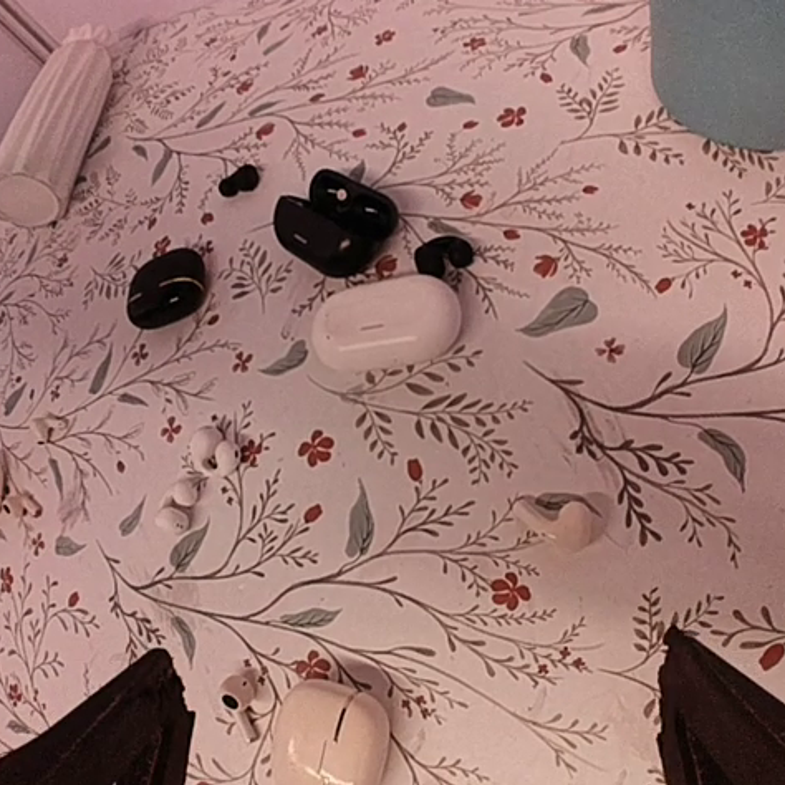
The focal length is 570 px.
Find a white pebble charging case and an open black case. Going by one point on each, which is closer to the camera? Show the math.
White pebble charging case: at (388, 323), depth: about 22.9 cm
Open black case: at (333, 221), depth: about 26.1 cm
Comparison: 22.9 < 26.1
Closer: white pebble charging case
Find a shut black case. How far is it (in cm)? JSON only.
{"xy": [166, 287], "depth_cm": 29.0}
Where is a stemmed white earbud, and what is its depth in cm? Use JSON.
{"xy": [239, 698], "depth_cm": 20.5}
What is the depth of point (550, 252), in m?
0.241
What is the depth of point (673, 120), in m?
0.243
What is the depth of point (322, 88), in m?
0.344
